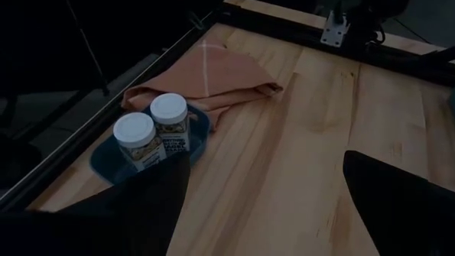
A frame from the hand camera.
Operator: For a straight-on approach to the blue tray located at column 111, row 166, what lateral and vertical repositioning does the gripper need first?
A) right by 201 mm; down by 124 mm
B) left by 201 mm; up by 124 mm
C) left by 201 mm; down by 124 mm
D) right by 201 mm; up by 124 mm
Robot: C
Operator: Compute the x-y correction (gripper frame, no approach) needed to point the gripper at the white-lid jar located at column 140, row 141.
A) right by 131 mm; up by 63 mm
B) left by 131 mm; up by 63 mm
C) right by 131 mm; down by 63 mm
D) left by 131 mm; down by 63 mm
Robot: D
